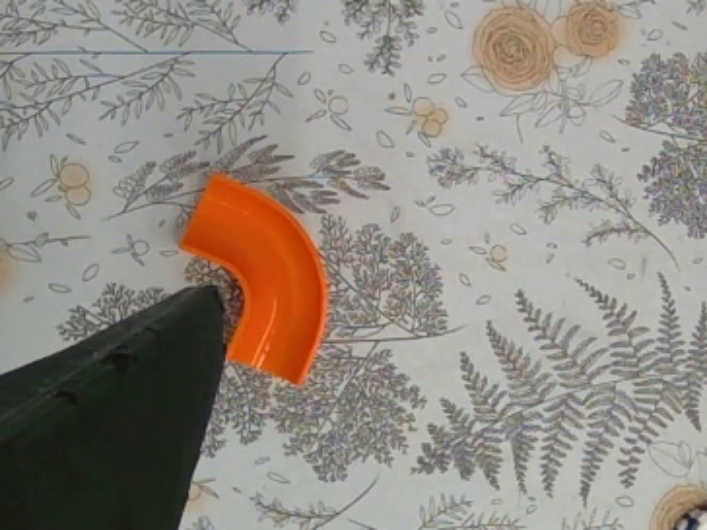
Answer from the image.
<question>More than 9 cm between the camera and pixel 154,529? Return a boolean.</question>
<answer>True</answer>
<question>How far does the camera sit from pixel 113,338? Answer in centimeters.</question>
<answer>12.2 cm.</answer>
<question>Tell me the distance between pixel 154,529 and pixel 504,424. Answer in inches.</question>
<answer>10.3 in.</answer>
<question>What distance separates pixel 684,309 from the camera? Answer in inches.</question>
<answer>15.1 in.</answer>
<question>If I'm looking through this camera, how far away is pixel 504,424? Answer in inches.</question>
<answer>14.5 in.</answer>
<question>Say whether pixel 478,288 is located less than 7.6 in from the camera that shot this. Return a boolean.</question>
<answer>False</answer>
